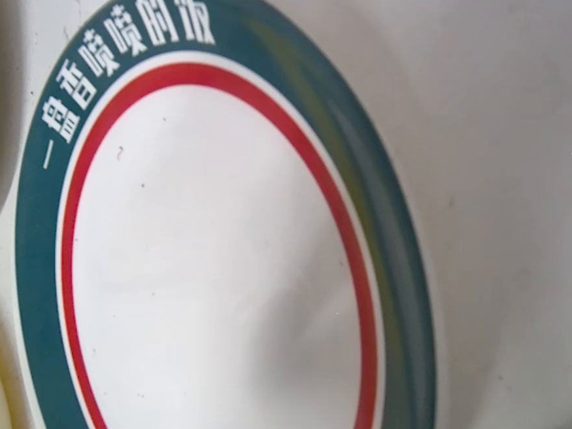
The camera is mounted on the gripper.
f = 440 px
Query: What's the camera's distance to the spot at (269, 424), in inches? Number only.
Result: 4.9
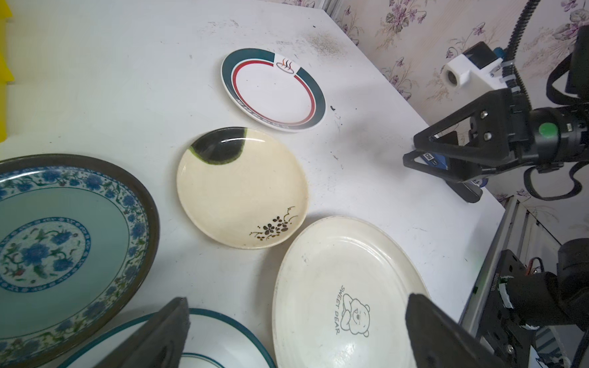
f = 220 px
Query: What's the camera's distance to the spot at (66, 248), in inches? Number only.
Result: 7.3
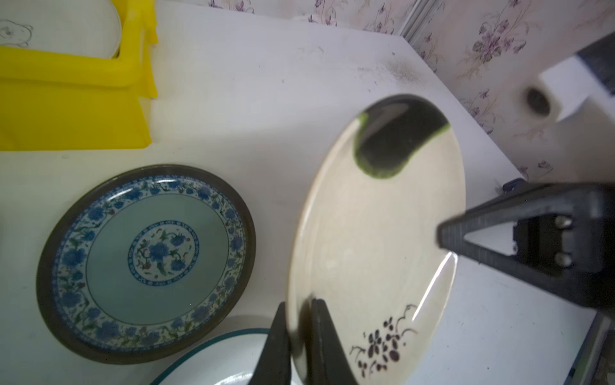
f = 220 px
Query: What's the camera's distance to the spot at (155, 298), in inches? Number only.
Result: 6.8
